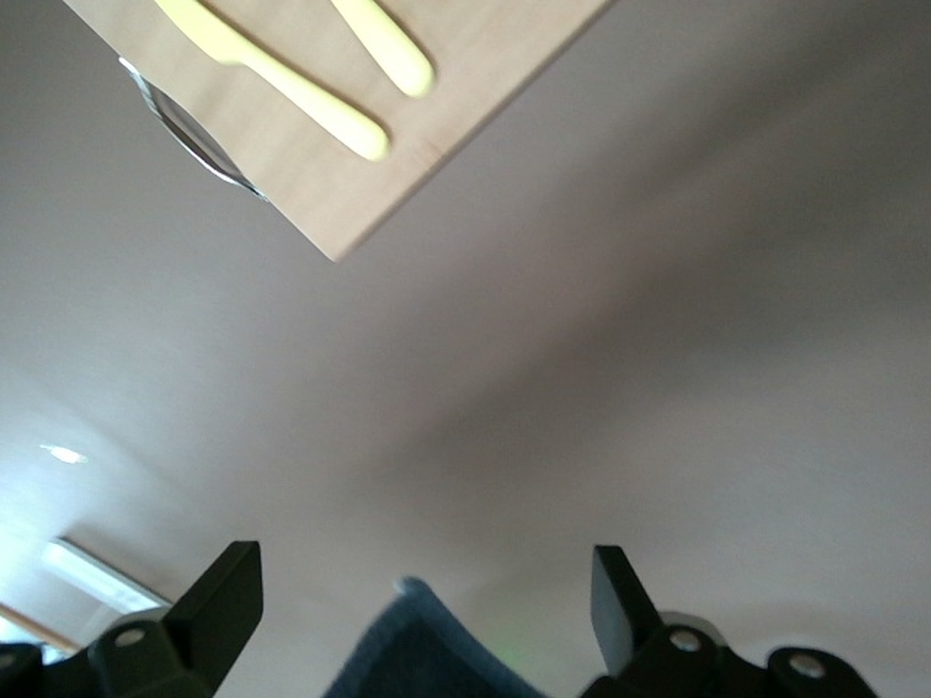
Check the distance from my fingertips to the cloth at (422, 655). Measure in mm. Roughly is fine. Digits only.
26
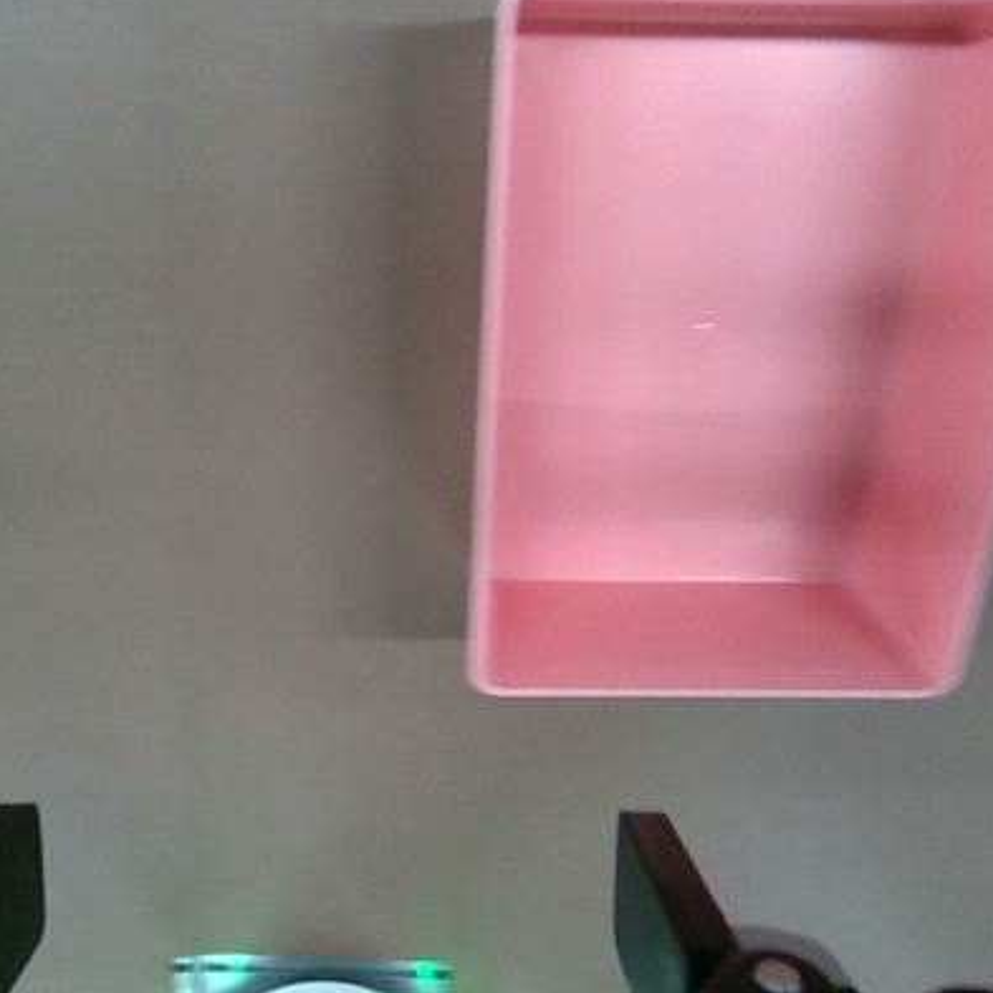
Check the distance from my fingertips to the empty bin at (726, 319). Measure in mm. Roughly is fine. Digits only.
416
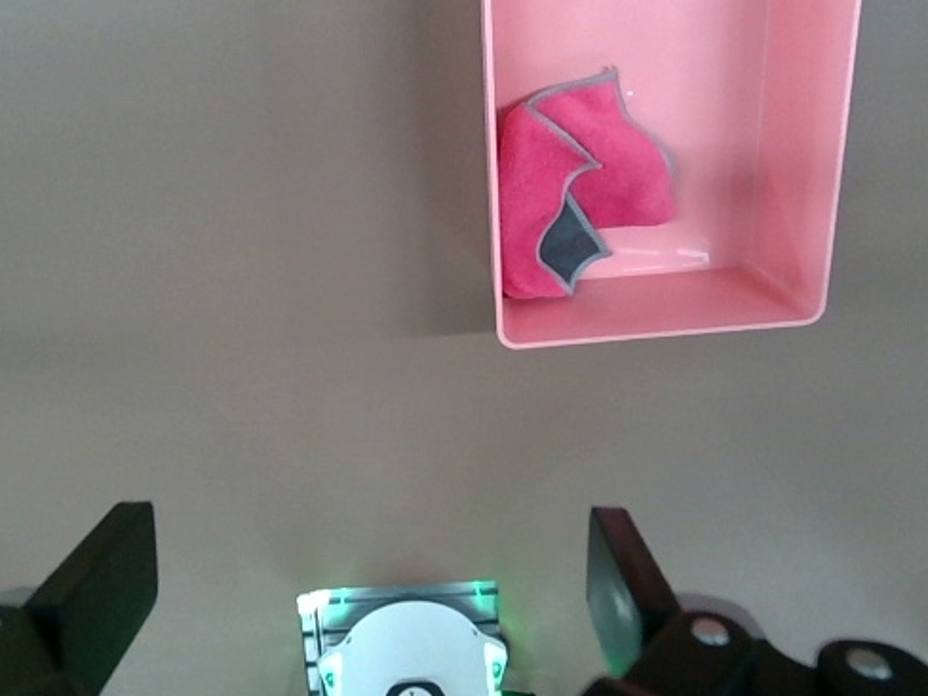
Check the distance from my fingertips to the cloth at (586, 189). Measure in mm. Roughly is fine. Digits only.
444
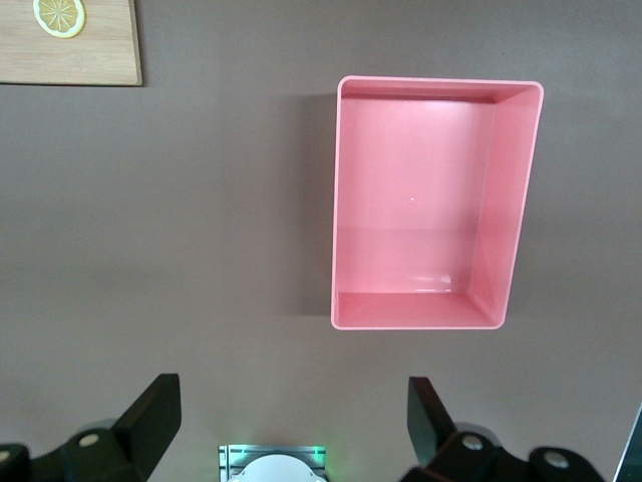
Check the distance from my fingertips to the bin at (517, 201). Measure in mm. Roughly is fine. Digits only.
438
